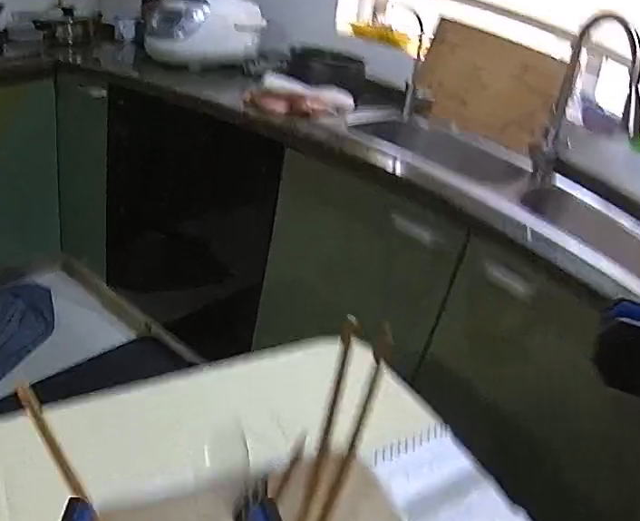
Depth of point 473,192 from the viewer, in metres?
~0.953 metres

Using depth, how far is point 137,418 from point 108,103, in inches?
~46.6 inches

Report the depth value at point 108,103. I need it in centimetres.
~140.9 centimetres

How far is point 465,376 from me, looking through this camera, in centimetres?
~98.1 centimetres

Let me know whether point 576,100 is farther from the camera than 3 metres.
no

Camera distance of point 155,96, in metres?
~1.282 metres

